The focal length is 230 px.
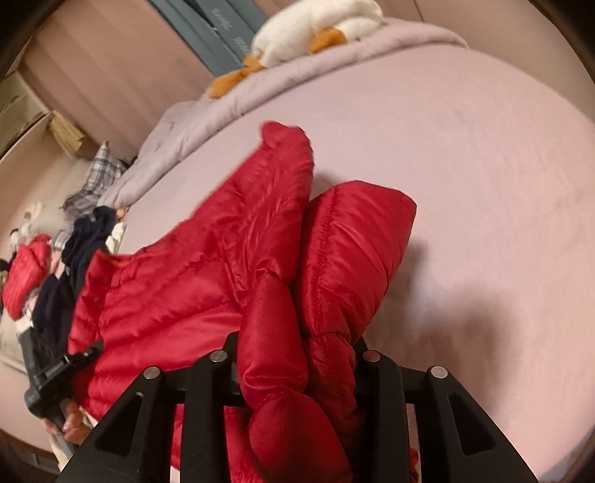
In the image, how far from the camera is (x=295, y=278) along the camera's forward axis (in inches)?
3.69

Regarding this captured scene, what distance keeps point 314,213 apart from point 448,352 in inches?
4.91

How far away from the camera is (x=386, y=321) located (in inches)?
5.95

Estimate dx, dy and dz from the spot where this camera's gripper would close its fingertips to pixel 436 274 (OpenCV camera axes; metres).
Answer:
(0.102, -0.023, 0.020)

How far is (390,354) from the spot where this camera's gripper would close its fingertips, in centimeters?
7.0

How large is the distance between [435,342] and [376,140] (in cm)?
24.6

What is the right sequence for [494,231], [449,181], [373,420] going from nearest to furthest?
[373,420] < [494,231] < [449,181]

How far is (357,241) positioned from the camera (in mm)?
95

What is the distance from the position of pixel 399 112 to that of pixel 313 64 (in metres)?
0.407

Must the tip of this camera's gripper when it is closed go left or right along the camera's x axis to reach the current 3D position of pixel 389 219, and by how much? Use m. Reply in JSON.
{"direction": "right", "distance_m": 0.043}

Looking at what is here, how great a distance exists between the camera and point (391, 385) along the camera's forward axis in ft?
0.194

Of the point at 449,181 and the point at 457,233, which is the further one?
the point at 449,181

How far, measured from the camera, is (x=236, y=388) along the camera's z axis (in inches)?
2.58

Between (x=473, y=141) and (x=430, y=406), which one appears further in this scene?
(x=473, y=141)

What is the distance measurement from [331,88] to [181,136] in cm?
53.5

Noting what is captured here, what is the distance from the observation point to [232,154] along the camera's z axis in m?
0.458

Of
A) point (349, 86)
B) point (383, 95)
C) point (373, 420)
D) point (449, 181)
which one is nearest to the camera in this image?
point (373, 420)

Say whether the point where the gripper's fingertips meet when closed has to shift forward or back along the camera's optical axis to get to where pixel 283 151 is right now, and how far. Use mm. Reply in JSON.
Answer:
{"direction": "forward", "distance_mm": 43}

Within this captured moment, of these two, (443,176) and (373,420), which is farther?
(443,176)

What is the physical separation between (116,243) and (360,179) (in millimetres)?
802

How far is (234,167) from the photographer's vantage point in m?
0.414

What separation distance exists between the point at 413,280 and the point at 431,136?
19.0 centimetres

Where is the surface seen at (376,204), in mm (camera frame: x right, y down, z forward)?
(39, -25, 106)

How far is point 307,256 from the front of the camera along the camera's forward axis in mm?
97

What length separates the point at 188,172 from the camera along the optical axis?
56.9 cm

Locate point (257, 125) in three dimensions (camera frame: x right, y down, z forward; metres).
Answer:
(-0.096, -0.310, 0.483)

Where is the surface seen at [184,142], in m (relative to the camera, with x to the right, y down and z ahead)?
(-0.385, -0.382, 0.645)
